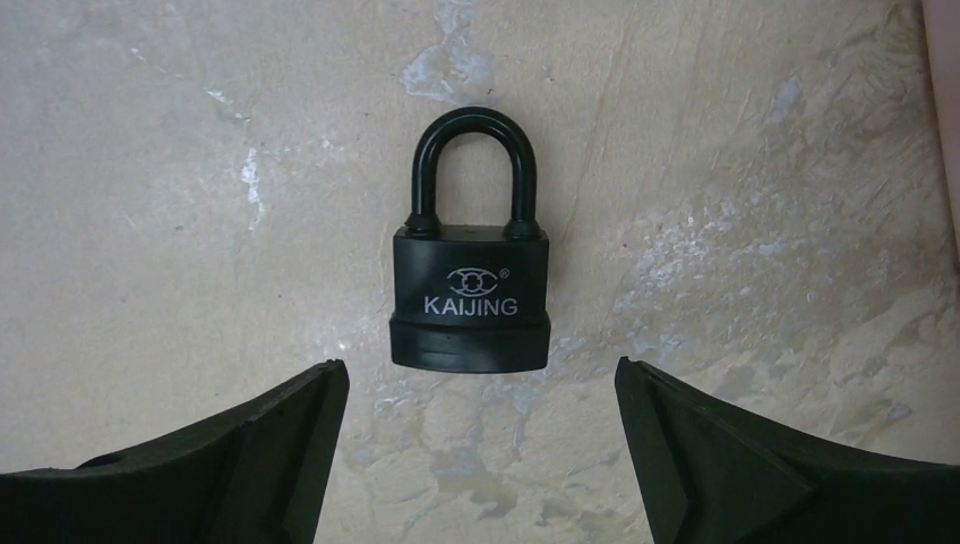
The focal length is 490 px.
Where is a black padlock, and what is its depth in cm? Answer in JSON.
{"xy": [471, 320], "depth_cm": 16.8}
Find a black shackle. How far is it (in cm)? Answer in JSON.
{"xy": [468, 119], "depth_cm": 15.8}
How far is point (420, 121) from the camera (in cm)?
17.0
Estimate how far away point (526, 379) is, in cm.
20.8
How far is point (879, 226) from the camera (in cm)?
18.2
